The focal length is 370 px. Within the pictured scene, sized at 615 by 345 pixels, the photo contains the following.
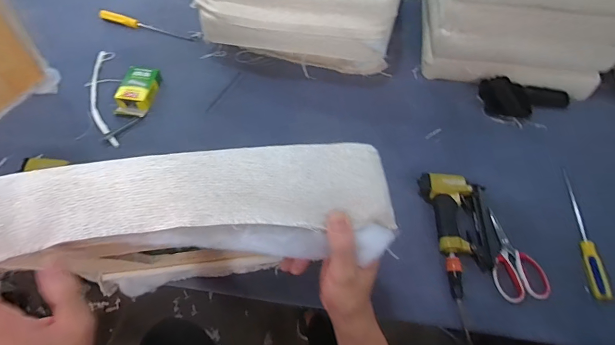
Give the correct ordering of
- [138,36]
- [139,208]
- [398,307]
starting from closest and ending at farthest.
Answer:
[139,208] → [398,307] → [138,36]

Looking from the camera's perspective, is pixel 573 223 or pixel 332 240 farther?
pixel 573 223

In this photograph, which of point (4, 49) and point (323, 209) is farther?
point (4, 49)

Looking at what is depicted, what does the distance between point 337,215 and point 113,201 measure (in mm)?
204

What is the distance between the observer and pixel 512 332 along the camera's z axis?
660 millimetres

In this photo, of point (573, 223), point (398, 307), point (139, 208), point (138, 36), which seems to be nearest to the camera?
point (139, 208)

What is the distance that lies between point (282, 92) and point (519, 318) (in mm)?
707

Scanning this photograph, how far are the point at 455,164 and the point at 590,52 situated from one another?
0.44 m

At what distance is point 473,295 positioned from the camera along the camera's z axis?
69.8 cm

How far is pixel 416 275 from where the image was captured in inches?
29.71

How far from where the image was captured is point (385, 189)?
0.38 meters

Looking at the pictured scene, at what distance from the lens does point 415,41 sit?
108.3 cm

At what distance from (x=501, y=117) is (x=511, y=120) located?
0.083 ft

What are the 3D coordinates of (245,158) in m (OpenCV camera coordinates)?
(-0.058, -0.013, 0.354)

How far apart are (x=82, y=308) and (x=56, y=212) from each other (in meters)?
0.09

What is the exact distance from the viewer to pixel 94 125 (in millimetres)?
902

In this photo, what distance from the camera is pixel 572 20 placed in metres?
0.84

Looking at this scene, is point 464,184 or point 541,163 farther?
point 541,163

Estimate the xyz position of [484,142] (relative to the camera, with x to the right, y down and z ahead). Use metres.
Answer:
(0.432, -0.073, 0.914)

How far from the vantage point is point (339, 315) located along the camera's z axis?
0.39 m

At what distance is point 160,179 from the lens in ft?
1.12

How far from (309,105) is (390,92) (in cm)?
22.2

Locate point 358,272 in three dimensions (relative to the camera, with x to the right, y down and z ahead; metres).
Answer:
(0.049, 0.097, 0.362)
